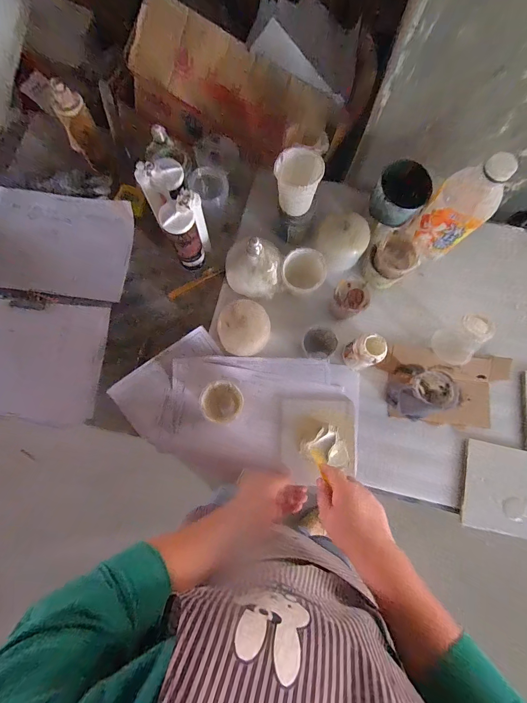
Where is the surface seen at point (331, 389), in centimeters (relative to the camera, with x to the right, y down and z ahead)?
(12.8, 7.1, 57.5)

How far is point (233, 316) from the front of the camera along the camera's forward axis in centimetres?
52.0

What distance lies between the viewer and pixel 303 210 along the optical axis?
0.544 meters

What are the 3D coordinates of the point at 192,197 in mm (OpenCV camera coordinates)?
(-109, -237, 469)

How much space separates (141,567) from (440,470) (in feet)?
1.663

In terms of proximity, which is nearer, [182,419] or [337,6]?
[182,419]

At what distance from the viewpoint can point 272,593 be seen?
0.264 meters

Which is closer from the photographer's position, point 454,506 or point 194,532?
point 194,532

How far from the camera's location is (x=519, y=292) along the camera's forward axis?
0.626 meters

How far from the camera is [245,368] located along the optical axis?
0.572 metres

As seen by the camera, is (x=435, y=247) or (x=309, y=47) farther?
(x=309, y=47)

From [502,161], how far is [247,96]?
502 mm

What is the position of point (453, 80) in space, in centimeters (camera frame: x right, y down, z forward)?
(30.1, -42.9, 48.1)

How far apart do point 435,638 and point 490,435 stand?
0.386 m

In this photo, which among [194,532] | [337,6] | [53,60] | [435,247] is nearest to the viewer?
[194,532]

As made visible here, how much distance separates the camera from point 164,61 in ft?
1.985

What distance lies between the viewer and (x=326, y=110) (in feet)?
2.036

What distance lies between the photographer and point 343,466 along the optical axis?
544 millimetres

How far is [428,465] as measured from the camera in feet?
1.829

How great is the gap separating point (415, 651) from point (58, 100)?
2.905 ft

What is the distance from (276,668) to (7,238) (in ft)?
2.578

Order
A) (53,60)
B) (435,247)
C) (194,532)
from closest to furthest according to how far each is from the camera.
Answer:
1. (194,532)
2. (435,247)
3. (53,60)

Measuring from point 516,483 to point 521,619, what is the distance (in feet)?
4.249
